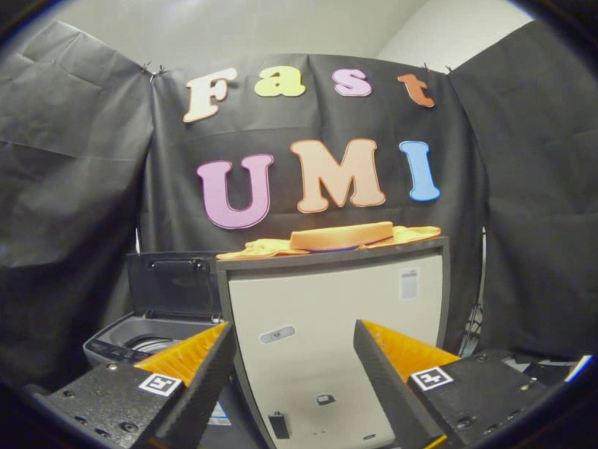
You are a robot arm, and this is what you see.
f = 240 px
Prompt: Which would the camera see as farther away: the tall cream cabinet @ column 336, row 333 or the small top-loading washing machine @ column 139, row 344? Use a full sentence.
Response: Between the tall cream cabinet @ column 336, row 333 and the small top-loading washing machine @ column 139, row 344, the greater distance from the camera belongs to the small top-loading washing machine.

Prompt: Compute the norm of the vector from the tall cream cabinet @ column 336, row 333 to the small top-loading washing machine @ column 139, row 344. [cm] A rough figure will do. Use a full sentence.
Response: The actual distance between the tall cream cabinet @ column 336, row 333 and the small top-loading washing machine @ column 139, row 344 is close to 55 cm.

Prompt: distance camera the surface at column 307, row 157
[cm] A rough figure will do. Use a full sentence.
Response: The z-distance from the camera to the surface at column 307, row 157 is 82 cm.

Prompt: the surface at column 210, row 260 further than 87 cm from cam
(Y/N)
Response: N

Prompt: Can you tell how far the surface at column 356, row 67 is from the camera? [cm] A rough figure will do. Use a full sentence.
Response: From the lens, the surface at column 356, row 67 is about 90 cm away.

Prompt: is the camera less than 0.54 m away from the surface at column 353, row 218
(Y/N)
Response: N

